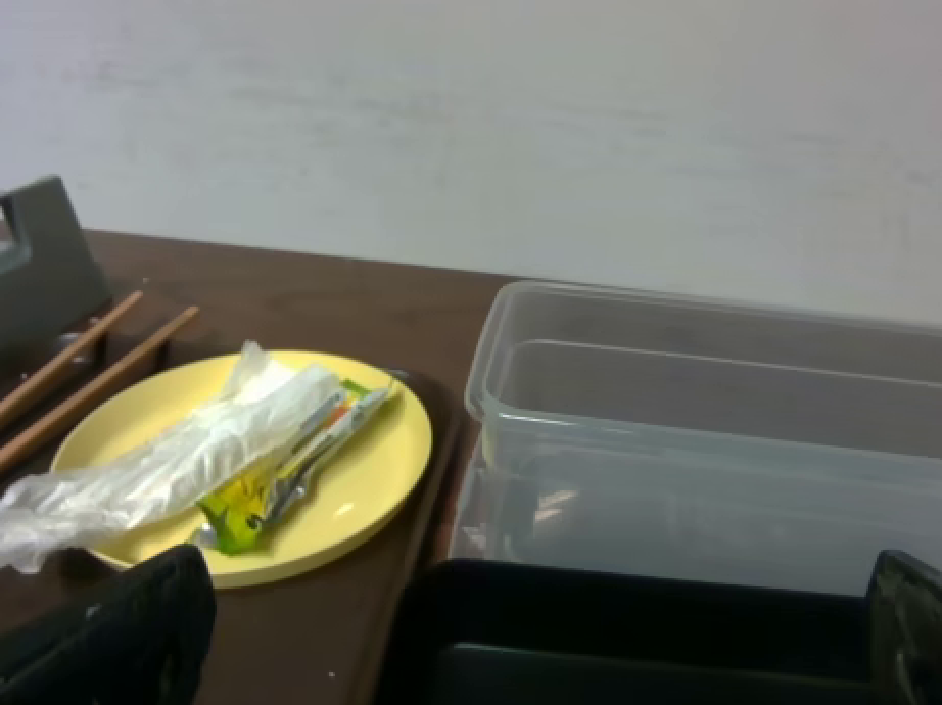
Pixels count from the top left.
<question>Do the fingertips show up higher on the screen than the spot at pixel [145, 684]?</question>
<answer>yes</answer>
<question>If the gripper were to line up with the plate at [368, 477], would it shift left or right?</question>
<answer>left</answer>
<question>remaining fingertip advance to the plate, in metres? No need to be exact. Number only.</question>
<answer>0.23</answer>
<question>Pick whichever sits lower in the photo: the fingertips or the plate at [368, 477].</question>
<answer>the fingertips</answer>
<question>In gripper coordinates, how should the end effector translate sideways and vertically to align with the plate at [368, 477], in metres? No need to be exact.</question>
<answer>0.09 left, then 0.13 down</answer>
